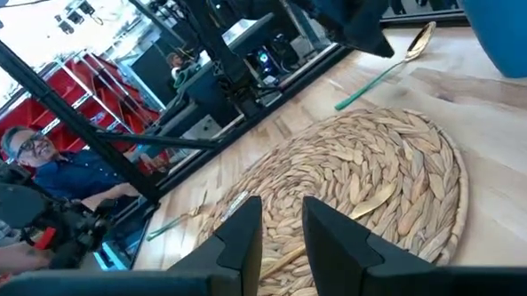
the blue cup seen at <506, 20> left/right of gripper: Right.
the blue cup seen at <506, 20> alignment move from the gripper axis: 21.9cm to the right, then 8.5cm up.
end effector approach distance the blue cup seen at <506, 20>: 20.2cm.
